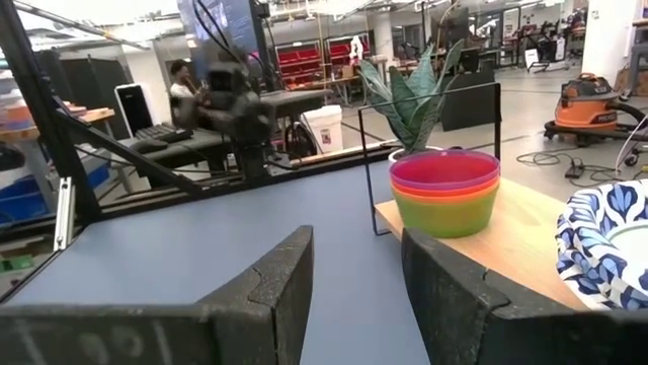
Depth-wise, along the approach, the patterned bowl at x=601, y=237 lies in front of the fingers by 100 millimeters.
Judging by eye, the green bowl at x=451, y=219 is 343 millimeters from the camera.
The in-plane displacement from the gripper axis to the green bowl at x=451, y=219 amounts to 121 millimeters right and 99 millimeters down.
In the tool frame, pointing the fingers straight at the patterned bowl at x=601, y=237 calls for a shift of 179 millimeters right and 57 millimeters down.
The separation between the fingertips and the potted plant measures 440 millimeters.
